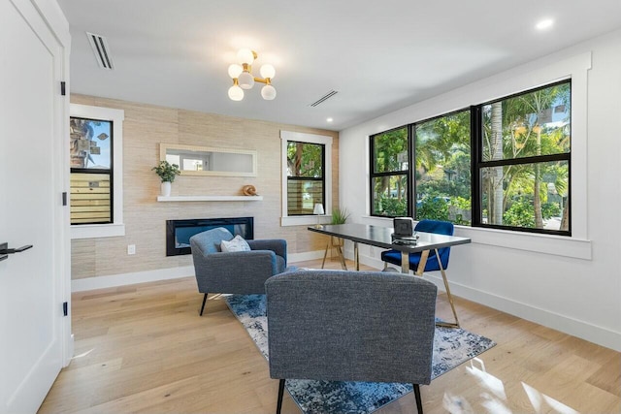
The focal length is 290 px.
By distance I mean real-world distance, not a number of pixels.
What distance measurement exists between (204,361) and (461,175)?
3220mm

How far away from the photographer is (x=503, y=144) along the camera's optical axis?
2.98 m

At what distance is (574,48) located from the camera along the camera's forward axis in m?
2.37

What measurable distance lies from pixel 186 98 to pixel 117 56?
41.6 inches

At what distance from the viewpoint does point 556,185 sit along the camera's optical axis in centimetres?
258

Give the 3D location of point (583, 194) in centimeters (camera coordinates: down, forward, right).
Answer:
(-10, 233, 223)

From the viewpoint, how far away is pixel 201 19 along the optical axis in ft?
6.62

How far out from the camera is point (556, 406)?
1.57m

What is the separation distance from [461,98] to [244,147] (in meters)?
3.05

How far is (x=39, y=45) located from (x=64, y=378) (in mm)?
2041

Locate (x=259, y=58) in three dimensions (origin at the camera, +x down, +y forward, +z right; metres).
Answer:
(-1.35, 2.58, -0.46)

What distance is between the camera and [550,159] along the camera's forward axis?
8.46ft

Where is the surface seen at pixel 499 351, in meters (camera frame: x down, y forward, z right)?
(1.08, 2.13, 1.41)

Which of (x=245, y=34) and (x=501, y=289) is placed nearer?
(x=245, y=34)

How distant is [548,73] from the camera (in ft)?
8.34

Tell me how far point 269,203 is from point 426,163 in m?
2.47

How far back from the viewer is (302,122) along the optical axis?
475 centimetres

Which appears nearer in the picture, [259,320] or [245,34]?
[245,34]

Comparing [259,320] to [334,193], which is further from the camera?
[334,193]

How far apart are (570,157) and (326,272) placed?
8.29 feet

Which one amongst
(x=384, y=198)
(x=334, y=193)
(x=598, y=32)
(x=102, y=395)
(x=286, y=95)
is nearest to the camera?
(x=102, y=395)

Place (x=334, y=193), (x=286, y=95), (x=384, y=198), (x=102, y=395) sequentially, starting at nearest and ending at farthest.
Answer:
1. (x=102, y=395)
2. (x=286, y=95)
3. (x=384, y=198)
4. (x=334, y=193)

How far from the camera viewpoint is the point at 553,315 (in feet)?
8.22
